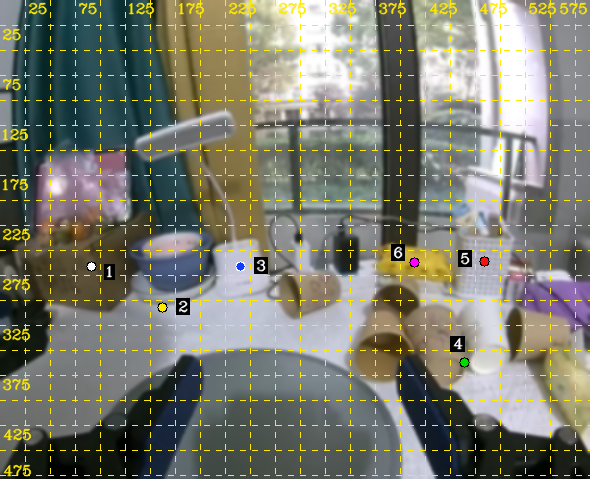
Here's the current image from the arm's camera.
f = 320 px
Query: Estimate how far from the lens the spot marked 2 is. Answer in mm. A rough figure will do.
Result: 536
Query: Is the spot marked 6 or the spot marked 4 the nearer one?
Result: spot marked 4
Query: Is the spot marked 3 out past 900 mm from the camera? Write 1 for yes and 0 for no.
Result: 0
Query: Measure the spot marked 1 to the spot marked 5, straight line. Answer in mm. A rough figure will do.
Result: 699
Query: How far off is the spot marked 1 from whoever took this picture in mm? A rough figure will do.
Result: 476
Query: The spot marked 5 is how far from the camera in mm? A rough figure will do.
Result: 486
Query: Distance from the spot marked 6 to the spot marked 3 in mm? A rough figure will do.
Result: 336
